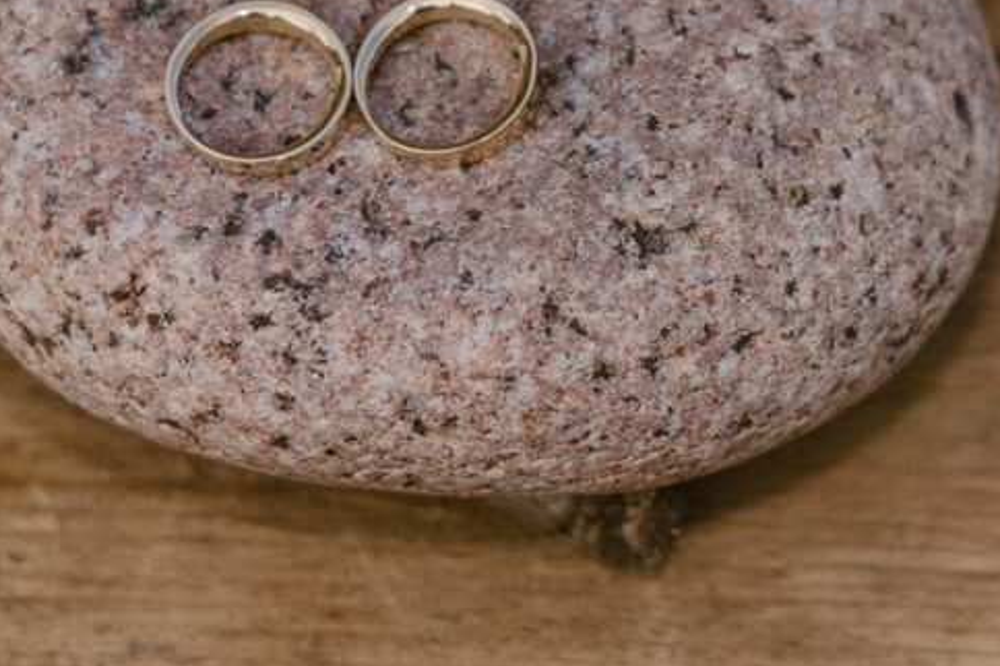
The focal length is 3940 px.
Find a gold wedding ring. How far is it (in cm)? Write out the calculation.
Location: (263, 23)
Edges: (205, 15), (325, 147)
Span in the image = √((325 - 205)² + (147 - 15)²) = 178 px
Actual span ≈ 2.0 cm
Depth = focal length × actual span / span in the image = 3940 × 2.0 / 178 = 44.3 cm
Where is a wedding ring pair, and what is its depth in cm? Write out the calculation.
Location: (362, 75)
Edges: (168, 79), (540, 71)
Span in the image = √((540 - 168)² + (79 - 71)²) = 372 px
Actual span ≈ 4.2 cm
Depth = focal length × actual span / span in the image = 3940 × 4.2 / 372 = 44.5 cm
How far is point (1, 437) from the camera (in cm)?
47.8
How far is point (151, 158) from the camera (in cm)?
43.6
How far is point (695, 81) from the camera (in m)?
0.440
